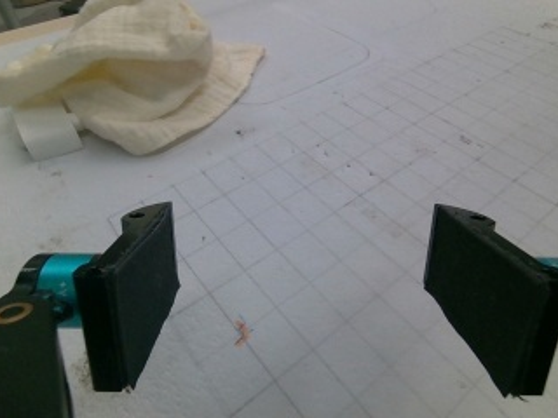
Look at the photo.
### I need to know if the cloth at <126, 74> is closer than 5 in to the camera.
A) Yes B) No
B

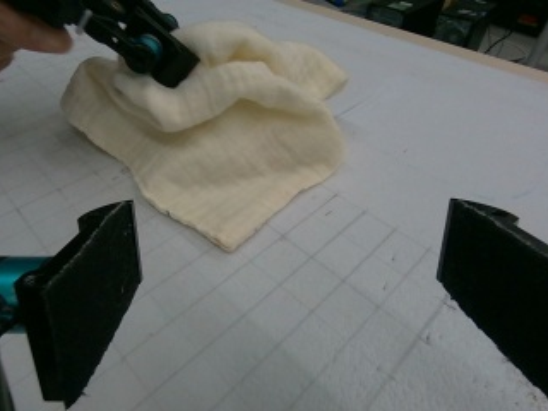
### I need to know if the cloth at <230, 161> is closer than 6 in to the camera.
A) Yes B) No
B

